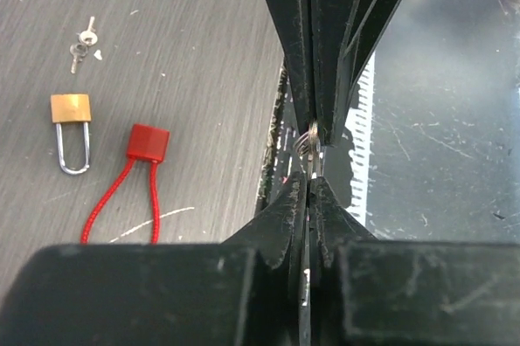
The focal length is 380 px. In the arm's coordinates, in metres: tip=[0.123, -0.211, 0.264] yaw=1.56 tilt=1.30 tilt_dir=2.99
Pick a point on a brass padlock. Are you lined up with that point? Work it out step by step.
Brass padlock: at (70, 108)
Where the gripper would land, going straight down: (189, 247)
Error right in the picture ≈ -0.121 m
Error up in the picture ≈ 0.112 m
Picture right, in the arm's axes = (cos(yaw), sin(yaw)) = (cos(1.56), sin(1.56)) = (0.011, 1.000)
Picture up, in the arm's axes = (-sin(yaw), cos(yaw)) = (-1.000, 0.011)
Move = error right · picture right + error up · picture up = -0.121 · (0.011, 1.000) + 0.112 · (-1.000, 0.011) = (-0.113, -0.120) m
Target = tip + move = (0.123, -0.211) + (-0.113, -0.120) = (0.010, -0.331) m
Distance to move = √((-0.113)² + (-0.120)²) = 0.165 m
Lined up (within 0.02 m)? 0.165 ≥ 0.02, so no
